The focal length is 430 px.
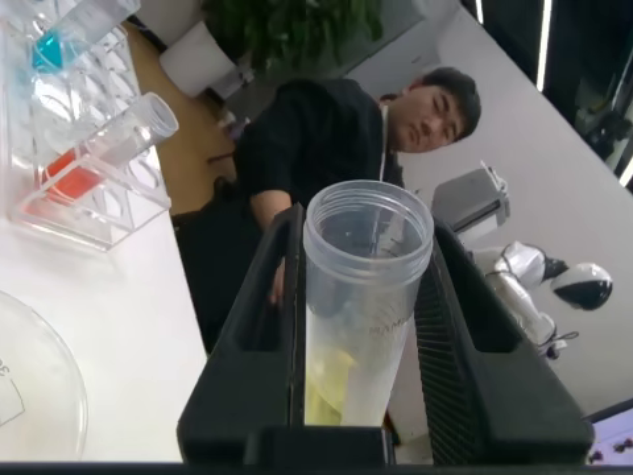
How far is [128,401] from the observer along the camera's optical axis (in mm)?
294

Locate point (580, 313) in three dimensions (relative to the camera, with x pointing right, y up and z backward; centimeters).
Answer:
(168.3, -48.2, -266.7)

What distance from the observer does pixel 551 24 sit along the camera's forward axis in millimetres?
3977

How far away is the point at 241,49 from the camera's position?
113.44 inches

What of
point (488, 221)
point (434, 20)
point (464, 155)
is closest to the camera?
point (488, 221)

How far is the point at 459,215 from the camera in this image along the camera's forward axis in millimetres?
1843

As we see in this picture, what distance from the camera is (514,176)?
10.116 feet

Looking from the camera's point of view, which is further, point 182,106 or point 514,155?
point 514,155

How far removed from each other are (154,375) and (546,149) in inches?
130.80

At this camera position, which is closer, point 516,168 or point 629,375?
point 629,375

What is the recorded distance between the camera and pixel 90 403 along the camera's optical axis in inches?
10.60

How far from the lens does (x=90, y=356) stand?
28.7 centimetres

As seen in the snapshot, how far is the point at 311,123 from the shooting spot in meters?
0.95

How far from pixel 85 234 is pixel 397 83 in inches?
140.41

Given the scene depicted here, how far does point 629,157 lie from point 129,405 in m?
4.77

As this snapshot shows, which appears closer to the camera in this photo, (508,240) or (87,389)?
(87,389)

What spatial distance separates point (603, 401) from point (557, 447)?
305.8 centimetres

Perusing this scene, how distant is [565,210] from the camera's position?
9.427 ft

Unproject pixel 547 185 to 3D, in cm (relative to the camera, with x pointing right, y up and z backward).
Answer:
(162.8, 36.6, -296.6)

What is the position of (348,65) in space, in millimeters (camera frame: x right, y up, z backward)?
(247, 1298, -3233)

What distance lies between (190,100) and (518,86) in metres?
2.46

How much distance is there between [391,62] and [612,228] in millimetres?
1966

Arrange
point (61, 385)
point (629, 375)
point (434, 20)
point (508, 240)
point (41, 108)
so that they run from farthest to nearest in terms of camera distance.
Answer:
point (434, 20) → point (508, 240) → point (629, 375) → point (41, 108) → point (61, 385)
